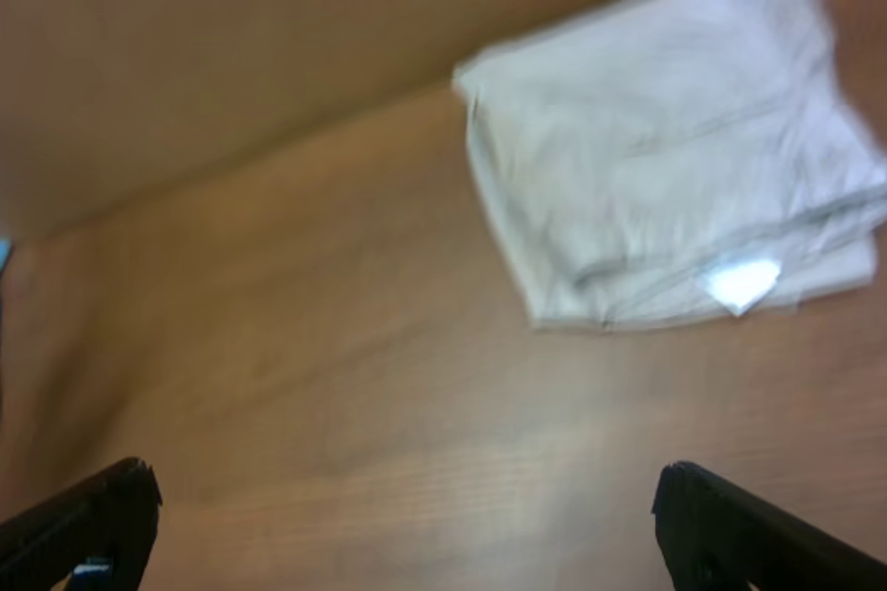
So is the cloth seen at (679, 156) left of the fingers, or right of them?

right

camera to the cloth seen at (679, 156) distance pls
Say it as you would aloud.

forty-two centimetres

